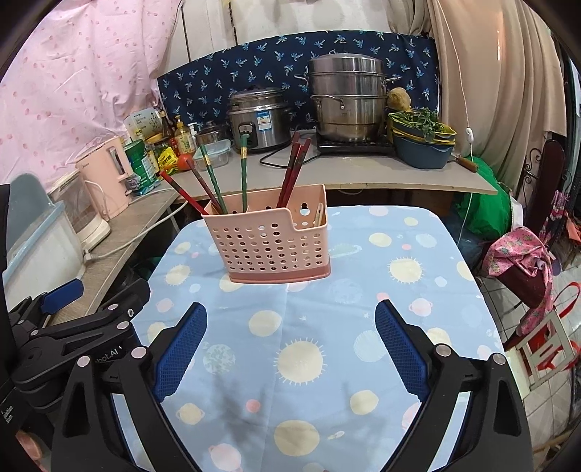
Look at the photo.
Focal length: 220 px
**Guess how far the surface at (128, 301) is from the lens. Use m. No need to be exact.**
around 0.11 meters

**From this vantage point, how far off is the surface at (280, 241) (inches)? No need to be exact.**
around 13 inches

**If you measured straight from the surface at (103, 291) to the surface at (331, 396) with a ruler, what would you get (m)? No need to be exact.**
around 0.46 meters

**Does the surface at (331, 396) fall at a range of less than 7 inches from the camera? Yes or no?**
no

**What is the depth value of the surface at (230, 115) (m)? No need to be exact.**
around 0.77 meters

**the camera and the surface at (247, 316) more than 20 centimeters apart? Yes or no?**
yes

